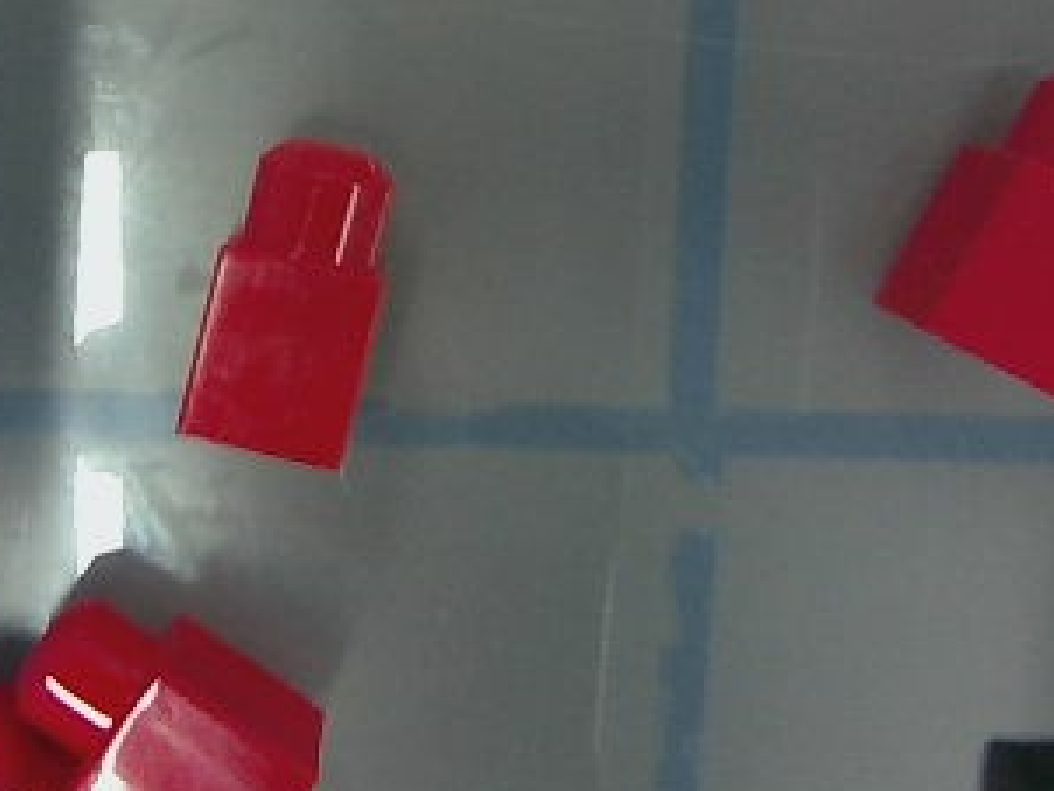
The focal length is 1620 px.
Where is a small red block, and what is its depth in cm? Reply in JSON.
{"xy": [295, 295], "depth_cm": 29.4}
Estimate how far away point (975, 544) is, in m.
0.335
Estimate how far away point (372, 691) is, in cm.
33.8
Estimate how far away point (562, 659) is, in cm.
33.8
